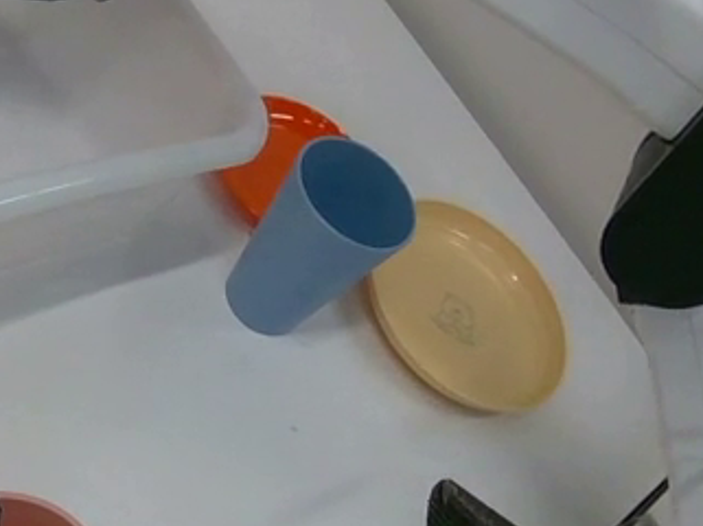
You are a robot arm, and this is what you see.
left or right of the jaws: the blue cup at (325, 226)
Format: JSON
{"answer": "right"}
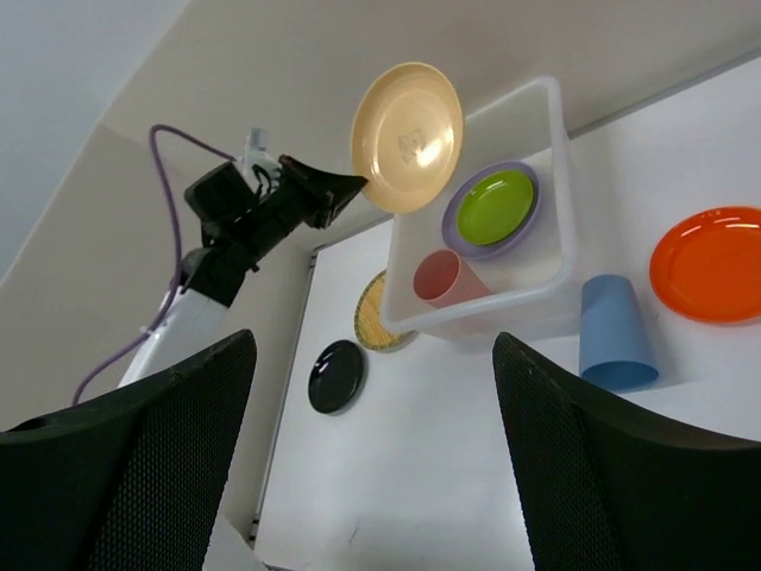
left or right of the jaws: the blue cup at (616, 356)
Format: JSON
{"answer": "right"}
